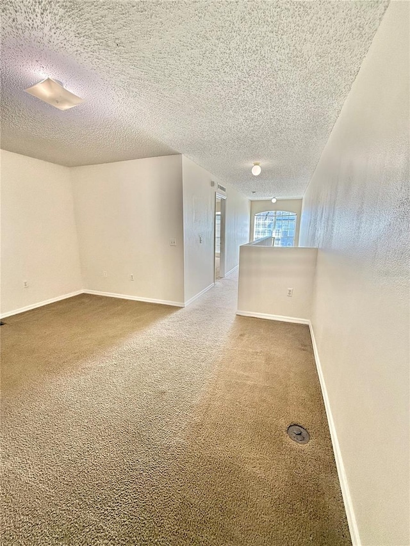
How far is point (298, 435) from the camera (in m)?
1.445
